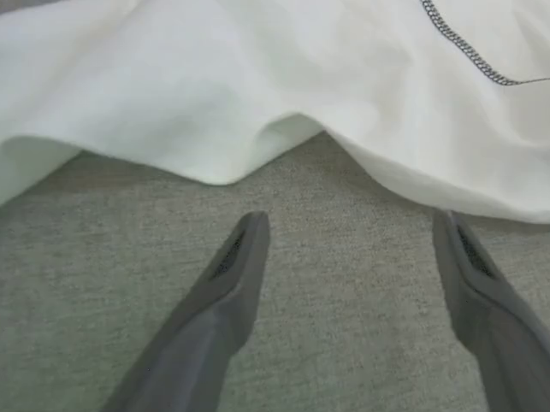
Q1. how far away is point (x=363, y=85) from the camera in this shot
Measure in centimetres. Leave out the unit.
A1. 15.6

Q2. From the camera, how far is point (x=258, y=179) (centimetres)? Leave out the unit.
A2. 14.1

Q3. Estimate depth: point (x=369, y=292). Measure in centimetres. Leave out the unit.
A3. 12.9

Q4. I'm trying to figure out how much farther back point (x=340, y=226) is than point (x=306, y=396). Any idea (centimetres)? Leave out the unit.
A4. 2.5

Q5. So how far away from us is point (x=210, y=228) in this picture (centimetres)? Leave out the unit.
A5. 13.0

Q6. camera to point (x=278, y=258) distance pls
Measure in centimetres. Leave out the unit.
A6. 12.9

